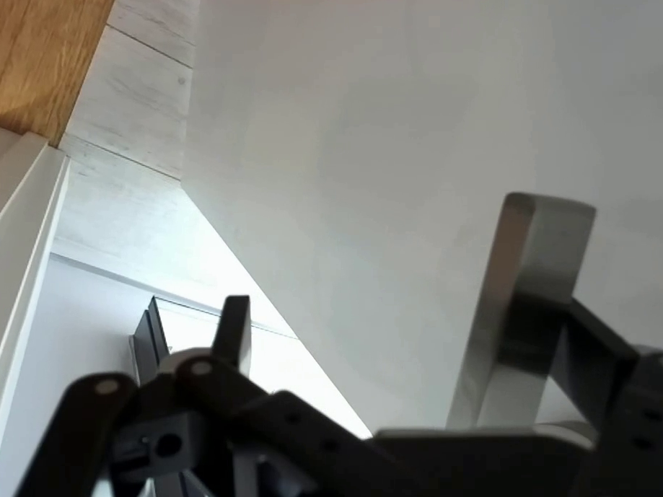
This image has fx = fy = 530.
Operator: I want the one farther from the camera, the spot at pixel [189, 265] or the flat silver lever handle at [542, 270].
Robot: the spot at pixel [189, 265]
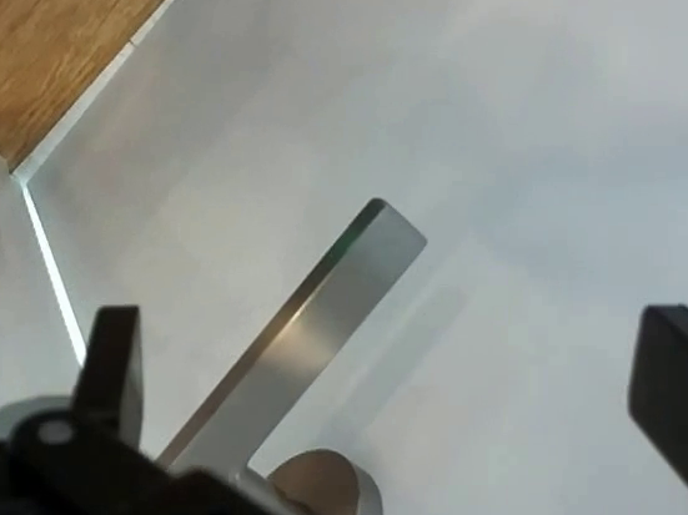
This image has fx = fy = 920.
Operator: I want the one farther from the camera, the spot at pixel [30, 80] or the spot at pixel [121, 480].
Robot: the spot at pixel [30, 80]
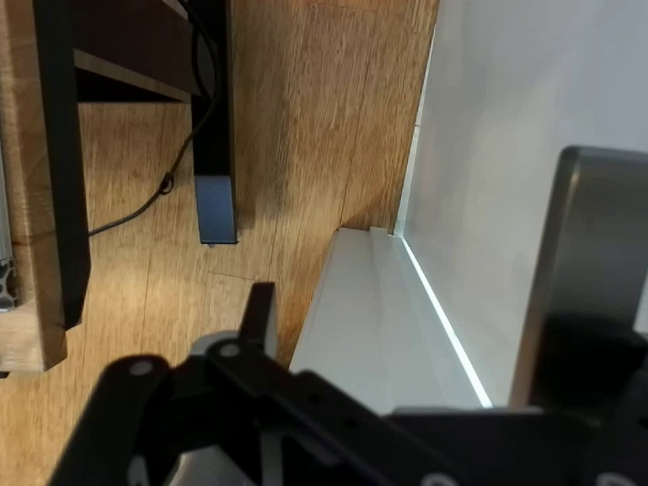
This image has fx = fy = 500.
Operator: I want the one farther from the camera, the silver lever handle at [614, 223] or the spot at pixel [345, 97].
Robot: the spot at pixel [345, 97]
